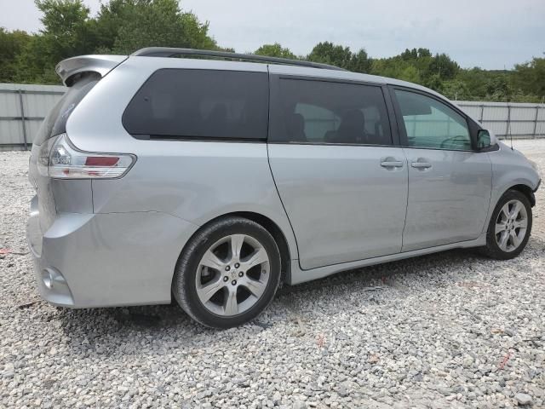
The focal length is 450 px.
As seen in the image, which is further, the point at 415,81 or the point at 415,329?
the point at 415,81

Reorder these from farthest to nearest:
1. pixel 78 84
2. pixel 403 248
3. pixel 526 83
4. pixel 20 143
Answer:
1. pixel 526 83
2. pixel 20 143
3. pixel 403 248
4. pixel 78 84

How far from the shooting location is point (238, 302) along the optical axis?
10.1 feet

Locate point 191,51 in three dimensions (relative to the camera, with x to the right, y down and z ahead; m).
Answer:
(-0.55, -1.03, 3.04)

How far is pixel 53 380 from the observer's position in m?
2.43

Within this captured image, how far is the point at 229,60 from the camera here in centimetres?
319

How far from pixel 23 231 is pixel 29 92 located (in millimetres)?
14158

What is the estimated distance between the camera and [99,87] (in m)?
2.65

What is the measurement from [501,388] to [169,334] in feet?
6.54

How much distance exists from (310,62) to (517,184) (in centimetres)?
251

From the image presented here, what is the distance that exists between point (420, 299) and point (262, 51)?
243 ft

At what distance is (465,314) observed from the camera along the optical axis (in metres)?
3.31

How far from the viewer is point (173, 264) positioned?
2.71 meters

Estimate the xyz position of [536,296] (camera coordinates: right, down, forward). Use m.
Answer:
(2.13, 0.74, 3.62)

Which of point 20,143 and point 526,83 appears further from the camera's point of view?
point 526,83

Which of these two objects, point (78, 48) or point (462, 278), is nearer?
point (462, 278)

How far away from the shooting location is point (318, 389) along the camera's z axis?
240 centimetres

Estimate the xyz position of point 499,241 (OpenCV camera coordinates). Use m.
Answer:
(2.27, 0.37, 4.50)

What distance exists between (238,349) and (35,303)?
1668 millimetres

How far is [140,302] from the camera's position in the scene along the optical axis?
270 cm

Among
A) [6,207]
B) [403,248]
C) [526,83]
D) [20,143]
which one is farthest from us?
[526,83]

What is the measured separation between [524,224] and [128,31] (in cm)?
4199

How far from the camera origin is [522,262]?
4.52 m
